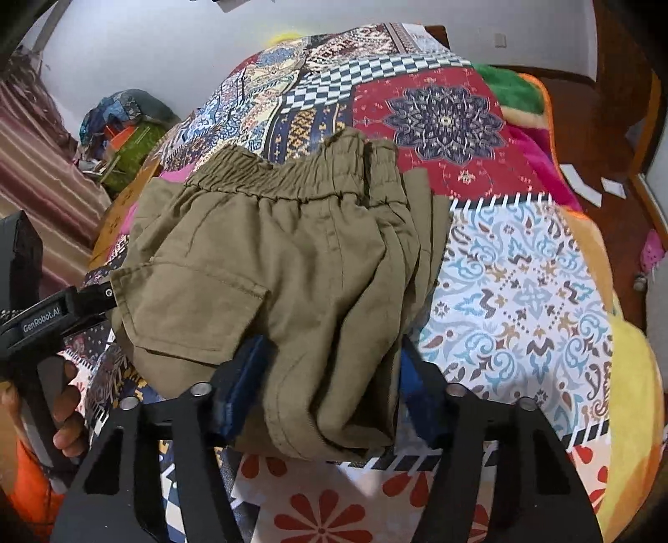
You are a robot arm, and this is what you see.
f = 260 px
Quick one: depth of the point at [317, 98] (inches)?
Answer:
11
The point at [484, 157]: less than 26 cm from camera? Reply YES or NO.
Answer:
YES
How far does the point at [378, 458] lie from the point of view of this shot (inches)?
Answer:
4
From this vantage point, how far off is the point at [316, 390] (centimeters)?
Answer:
9
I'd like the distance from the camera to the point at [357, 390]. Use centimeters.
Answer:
9
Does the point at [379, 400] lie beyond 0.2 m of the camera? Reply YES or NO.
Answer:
NO
